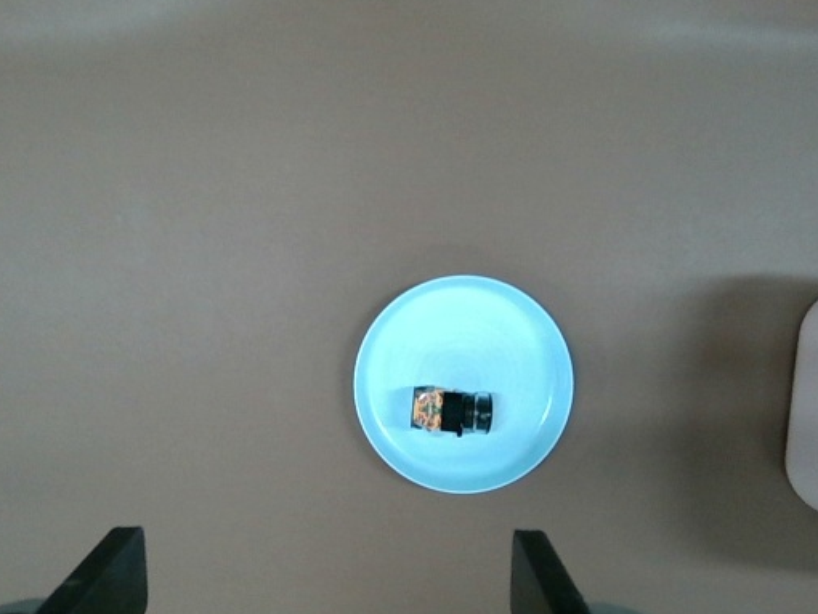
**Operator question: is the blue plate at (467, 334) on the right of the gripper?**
yes

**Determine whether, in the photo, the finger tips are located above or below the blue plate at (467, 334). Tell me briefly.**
The finger tips appear below the blue plate at (467, 334) in the photo.

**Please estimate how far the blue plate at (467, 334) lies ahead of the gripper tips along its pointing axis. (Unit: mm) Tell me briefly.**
The gripper's remaining advance to be level with the blue plate at (467, 334) is 380 mm.

